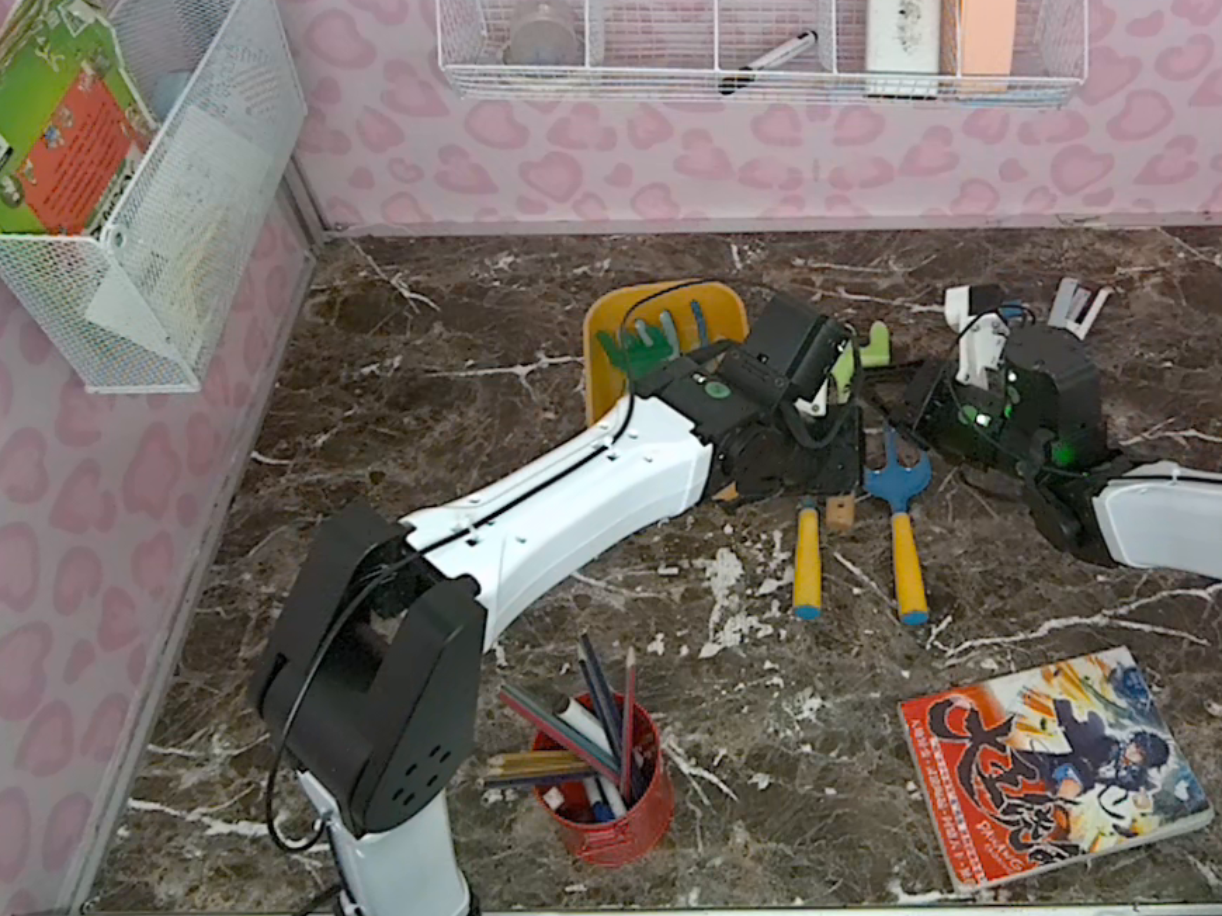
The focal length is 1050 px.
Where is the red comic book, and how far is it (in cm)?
(1045, 766), 82.8 cm
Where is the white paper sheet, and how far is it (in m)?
(194, 212), 0.867 m
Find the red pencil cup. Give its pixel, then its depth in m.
(599, 773), 0.793 m
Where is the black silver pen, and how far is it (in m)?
(732, 83), 0.926 m
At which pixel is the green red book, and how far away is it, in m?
(40, 134), 0.727 m
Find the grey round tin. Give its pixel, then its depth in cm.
(538, 40), 98.7 cm
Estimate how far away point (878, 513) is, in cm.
99.3
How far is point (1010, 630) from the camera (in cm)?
92.2
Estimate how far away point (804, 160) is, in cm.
121.0
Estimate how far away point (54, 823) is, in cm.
83.5
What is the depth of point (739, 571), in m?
0.96
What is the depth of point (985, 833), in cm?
80.1
